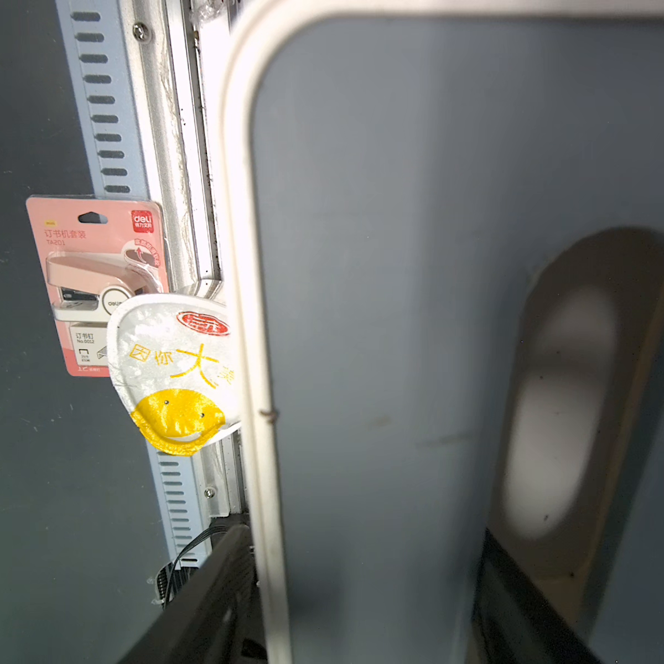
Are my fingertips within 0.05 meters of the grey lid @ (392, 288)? nope
